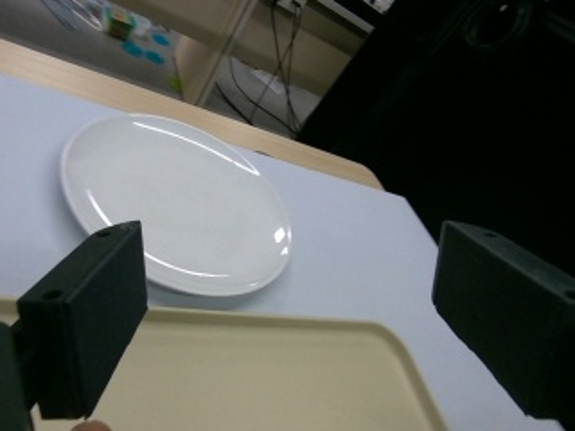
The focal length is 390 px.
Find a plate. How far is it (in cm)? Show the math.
Position in the image: (150, 171)
Endpoints: (82, 130), (274, 278)
Apparent size = √((274 - 82)² + (278 - 130)²) = 242 px
Real size ≈ 19.8 cm
Depth = focal length · real size / apparent size = 390 · 19.8 / 242 = 31.9 cm
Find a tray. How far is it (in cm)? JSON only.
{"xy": [221, 370], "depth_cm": 25.4}
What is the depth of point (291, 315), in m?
0.30
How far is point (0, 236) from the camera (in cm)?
23.5
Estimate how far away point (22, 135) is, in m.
0.30
